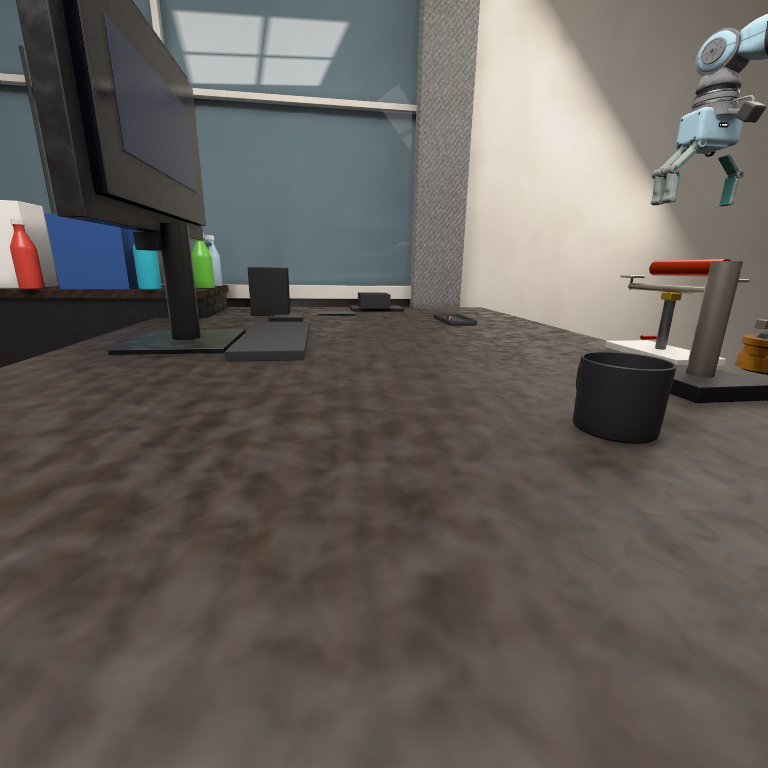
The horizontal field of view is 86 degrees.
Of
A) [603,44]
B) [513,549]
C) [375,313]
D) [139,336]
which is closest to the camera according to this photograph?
[513,549]

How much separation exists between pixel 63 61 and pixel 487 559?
0.849 metres

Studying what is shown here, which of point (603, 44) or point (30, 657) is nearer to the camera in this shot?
point (30, 657)

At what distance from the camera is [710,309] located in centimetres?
65.0

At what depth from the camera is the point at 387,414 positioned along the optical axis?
556 mm

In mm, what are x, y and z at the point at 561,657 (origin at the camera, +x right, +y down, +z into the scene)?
(93, 143, 213)

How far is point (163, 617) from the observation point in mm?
233

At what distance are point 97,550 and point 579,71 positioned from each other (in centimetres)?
246.4

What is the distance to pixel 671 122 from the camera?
1986 mm

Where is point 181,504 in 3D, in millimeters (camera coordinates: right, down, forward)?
(-170, 101, 342)

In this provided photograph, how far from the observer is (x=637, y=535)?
312 mm

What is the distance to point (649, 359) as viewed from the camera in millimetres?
513

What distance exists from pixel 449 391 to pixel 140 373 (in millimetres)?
555

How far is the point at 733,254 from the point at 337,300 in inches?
85.90

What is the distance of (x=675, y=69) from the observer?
6.302ft

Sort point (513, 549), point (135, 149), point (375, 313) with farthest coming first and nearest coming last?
point (375, 313)
point (135, 149)
point (513, 549)

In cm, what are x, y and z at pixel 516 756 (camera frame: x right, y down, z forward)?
(5.5, 15.5, 17.0)

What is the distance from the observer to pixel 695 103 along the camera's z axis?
701 mm

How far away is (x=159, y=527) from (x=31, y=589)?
0.078 m

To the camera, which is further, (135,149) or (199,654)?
(135,149)

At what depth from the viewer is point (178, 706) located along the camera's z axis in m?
0.187

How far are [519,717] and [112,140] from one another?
90.2 centimetres
